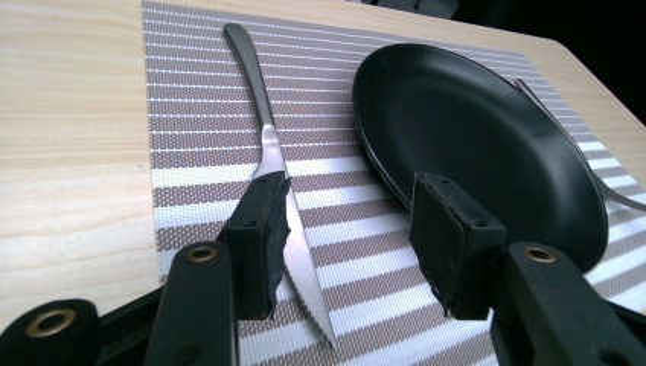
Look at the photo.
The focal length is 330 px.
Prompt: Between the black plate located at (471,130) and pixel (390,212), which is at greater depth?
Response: The black plate located at (471,130)

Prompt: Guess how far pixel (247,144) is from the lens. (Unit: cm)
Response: 20.0 centimeters

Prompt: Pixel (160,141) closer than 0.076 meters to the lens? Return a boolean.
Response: False

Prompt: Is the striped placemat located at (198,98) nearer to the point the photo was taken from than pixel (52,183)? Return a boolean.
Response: False

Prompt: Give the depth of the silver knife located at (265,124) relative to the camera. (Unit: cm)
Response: 20.8 centimeters

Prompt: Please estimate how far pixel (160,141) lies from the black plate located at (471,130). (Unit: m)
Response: 0.235 meters

